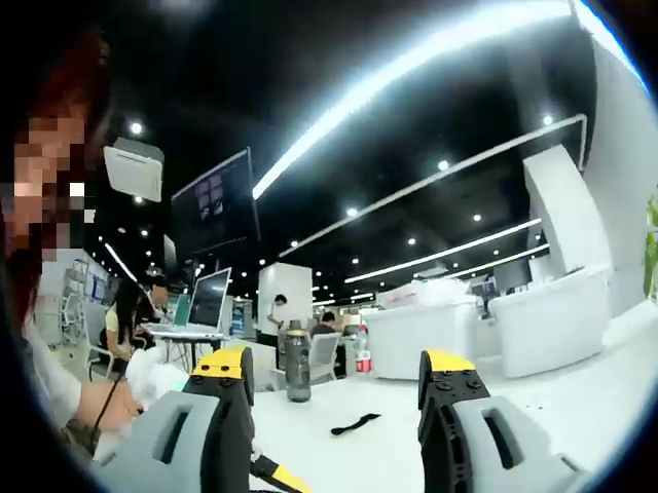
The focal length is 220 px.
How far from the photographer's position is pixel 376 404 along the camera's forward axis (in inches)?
18.03

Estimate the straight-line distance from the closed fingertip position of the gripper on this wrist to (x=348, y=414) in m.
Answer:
0.44

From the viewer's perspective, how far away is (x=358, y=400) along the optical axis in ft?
1.66

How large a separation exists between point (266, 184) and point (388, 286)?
13.604 feet

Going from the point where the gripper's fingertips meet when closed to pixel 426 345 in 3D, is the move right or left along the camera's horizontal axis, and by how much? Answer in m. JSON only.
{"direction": "right", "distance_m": 0.267}

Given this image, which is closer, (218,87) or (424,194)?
(218,87)

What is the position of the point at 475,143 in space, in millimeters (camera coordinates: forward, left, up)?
(2105, -1680, 1287)

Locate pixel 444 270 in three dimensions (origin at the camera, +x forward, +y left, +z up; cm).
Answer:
(507.7, -265.0, -61.0)

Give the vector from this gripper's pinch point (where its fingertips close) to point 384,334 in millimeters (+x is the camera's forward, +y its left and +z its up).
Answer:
(614, -149, -266)

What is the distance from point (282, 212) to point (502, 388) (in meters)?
3.69

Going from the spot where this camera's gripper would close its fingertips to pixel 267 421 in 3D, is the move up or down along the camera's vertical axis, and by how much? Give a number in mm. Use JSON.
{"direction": "down", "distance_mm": 323}

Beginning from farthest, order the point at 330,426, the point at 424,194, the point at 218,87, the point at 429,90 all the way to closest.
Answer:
the point at 424,194 → the point at 429,90 → the point at 218,87 → the point at 330,426

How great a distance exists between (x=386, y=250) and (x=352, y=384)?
14.043 feet

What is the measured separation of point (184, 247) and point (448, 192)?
11.245ft

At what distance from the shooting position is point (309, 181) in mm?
2976

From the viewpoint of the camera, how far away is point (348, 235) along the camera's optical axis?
4347 millimetres

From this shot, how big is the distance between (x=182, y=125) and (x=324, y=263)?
4414 mm

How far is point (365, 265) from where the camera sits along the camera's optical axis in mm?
5478

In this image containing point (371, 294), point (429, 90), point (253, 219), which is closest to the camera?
point (253, 219)

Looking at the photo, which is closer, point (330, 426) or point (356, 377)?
point (330, 426)

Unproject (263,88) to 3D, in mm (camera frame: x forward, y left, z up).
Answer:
(1525, 704, 1453)

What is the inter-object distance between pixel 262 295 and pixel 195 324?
440.6 centimetres

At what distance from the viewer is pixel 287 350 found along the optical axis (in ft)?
1.81

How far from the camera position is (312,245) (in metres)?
4.73

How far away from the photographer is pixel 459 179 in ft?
9.13

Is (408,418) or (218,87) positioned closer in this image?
(408,418)

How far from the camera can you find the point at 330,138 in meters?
2.32
